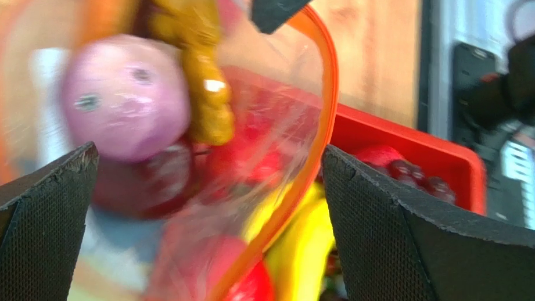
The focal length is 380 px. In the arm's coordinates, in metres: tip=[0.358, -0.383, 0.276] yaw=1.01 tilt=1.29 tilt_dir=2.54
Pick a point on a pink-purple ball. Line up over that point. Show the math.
Pink-purple ball: pixel (126, 109)
Where the gripper would land: (181, 215)
Error right in the picture ≈ -0.038 m
Error up in the picture ≈ 0.038 m
Picture right, in the arm's axes = (cos(yaw), sin(yaw)) = (cos(1.01), sin(1.01)) = (0.532, 0.847)
Picture up, in the arm's axes = (-sin(yaw), cos(yaw)) = (-0.847, 0.532)
Move = error right × picture right + error up × picture up = -0.038 × (0.532, 0.847) + 0.038 × (-0.847, 0.532) = (-0.052, -0.012) m
Target = tip + move = (0.358, -0.383) + (-0.052, -0.012) = (0.306, -0.395) m
Distance to move = √((-0.052)² + (-0.012)²) = 0.053 m
Lined up to begin with (within 0.02 m)? 0.053 ≥ 0.02, so no
